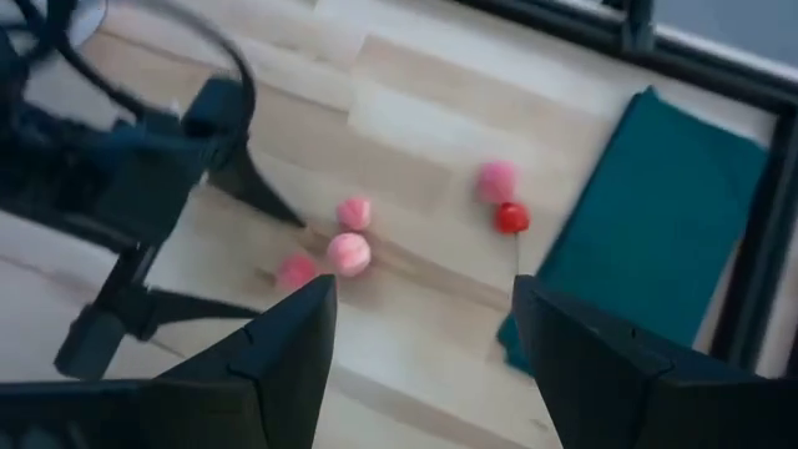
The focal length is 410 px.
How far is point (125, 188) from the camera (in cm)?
17.2
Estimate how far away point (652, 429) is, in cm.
6.0
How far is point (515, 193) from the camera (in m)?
0.325
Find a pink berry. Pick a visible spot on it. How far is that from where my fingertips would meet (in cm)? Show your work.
Where the fingertips would meet: pixel (438, 292), depth ≈ 10.9 cm
Pink berry: pixel (347, 250), depth ≈ 29.7 cm
Ahead = object depth − fingertip depth = 29.7 − 10.9 = 18.8 cm
Right of the fingertips ≈ -4.8 cm
Down from the fingertips ≈ 0.1 cm
Straight-line distance = √(ahead² + right² + down²) = √(18.8² + (-4.8)² + 0.1²) = 19.4 cm
